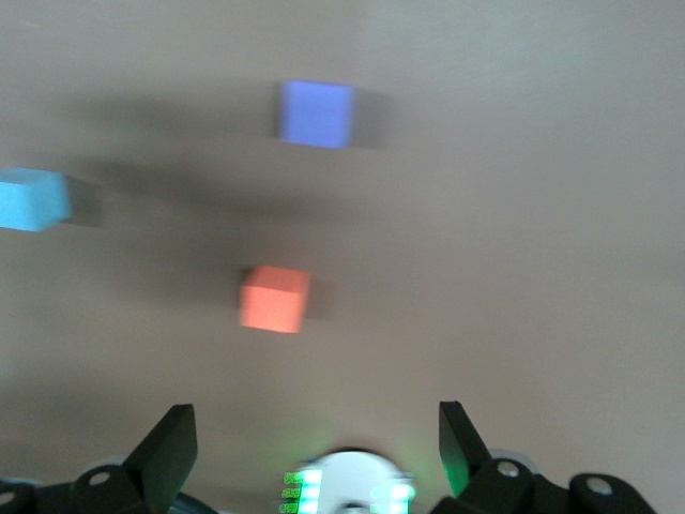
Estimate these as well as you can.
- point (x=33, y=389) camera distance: 72.3 centimeters
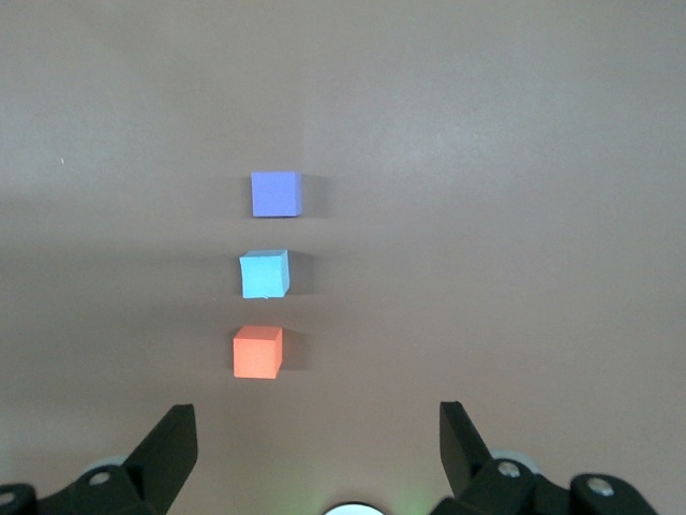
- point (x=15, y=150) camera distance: 63.3 centimeters
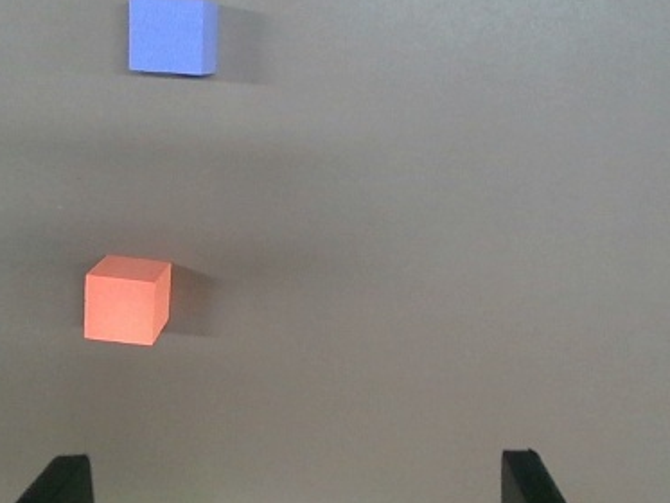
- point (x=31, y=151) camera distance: 64.3 centimeters
